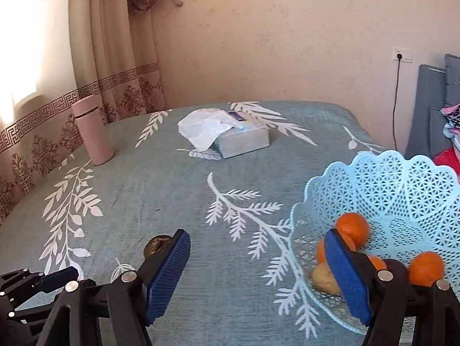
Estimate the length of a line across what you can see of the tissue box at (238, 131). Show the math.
Real size ≈ 9.0 cm
Opposite edges: (217, 138), (265, 124)
Apparent size = √((265 - 217)² + (138 - 124)²) = 50 px
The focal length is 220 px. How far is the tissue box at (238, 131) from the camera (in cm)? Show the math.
Depth = focal length · real size / apparent size = 220 · 9.0 / 50 = 39.6 cm
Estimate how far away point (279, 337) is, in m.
0.144
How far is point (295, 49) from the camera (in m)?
1.070
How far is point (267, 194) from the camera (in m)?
0.297
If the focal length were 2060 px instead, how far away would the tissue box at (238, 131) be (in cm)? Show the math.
Depth = focal length · real size / apparent size = 2060 · 9.0 / 50 = 370.8 cm
